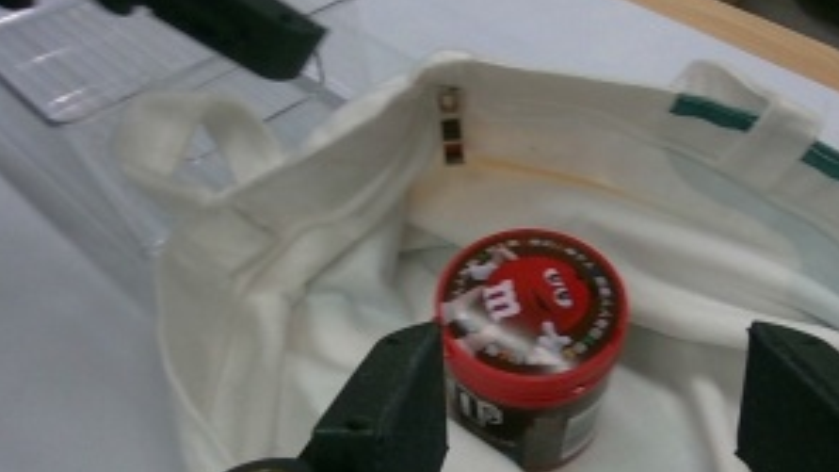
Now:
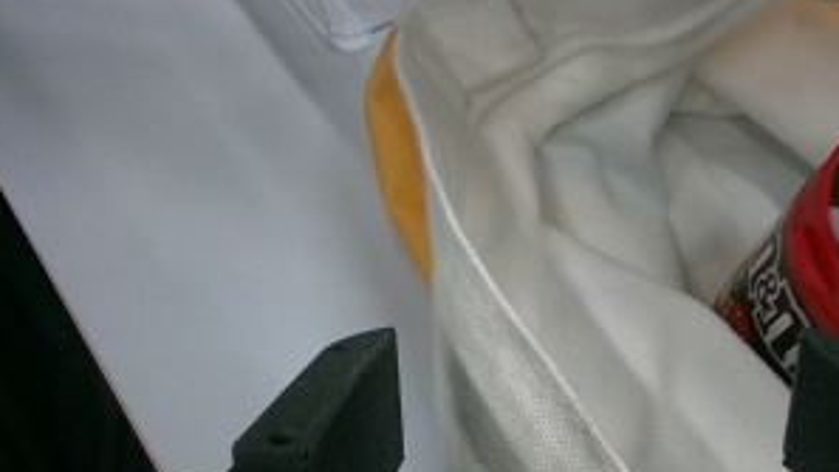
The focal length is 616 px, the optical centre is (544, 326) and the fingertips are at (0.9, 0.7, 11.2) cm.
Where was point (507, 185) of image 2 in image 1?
[260, 334]
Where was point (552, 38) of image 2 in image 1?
[279, 226]
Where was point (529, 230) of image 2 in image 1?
[271, 363]
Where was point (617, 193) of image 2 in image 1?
[366, 319]
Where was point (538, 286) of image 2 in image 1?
[273, 403]
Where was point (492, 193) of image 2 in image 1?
[251, 343]
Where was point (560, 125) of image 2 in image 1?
[311, 281]
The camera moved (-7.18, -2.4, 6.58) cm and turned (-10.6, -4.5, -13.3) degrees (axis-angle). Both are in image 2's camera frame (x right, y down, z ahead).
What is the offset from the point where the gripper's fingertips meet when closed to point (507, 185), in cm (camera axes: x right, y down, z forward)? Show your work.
Same point in image 1: (260, 334)
Lens distortion: small
With the camera's turn undone = (260, 334) rotated by (10.6, 4.5, 13.3) degrees = (329, 161)
Disparity in x = 329 − 507 = -178 px
Pixels from centre = 329 − 544 = -215 px
Depth = (focal length × move right − pixels from centre × move ahead) ÷ disparity = (616 × (-7.18) − (-215) × 6.58) ÷ (-178) = (-4422.88 − (-1414.7)) ÷ (-178) = -3008.18 ÷ (-178) = 16.9 cm
Right of the camera = (x − centre x) × depth ÷ focal length = (507 − 544) × 16.9 ÷ 616 = -1.0 cm
Down from the camera = (y − centre y) × depth ÷ focal length = (185 − 326) × 16.9 ÷ 616 = -3.9 cm
From the fingertips = (right, down, depth) − fingertips = (-1.0, -3.9, 16.9) − (0.9, 0.7, 11.2) = (-1.9, -4.6, 5.7) cm
Between the fingers? no
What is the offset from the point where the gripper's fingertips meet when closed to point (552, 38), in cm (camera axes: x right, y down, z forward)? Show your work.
Same point in image 1: (279, 226)
Lens distortion: small
With the camera's turn undone = (279, 226) rotated by (10.6, 4.5, 13.3) degrees = (365, 54)
Disparity in x = 365 − 552 = -187 px
Pixels from centre = 365 − 544 = -179 px
Depth = (focal length × move right − pixels from centre × move ahead) ÷ disparity = (616 × (-7.18) − (-179) × 6.58) ÷ (-187) = (-4422.88 − (-1177.82)) ÷ (-187) = -3245.06 ÷ (-187) = 17.4 cm
Right of the camera = (x − centre x) × depth ÷ focal length = (552 − 544) × 17.4 ÷ 616 = 0.2 cm
Down from the camera = (y − centre y) × depth ÷ focal length = (38 − 326) × 17.4 ÷ 616 = -8.1 cm
From the fingertips = (right, down, depth) − fingertips = (0.2, -8.1, 17.4) − (0.9, 0.7, 11.2) = (-0.7, -8.8, 6.2) cm
Between the fingers? no
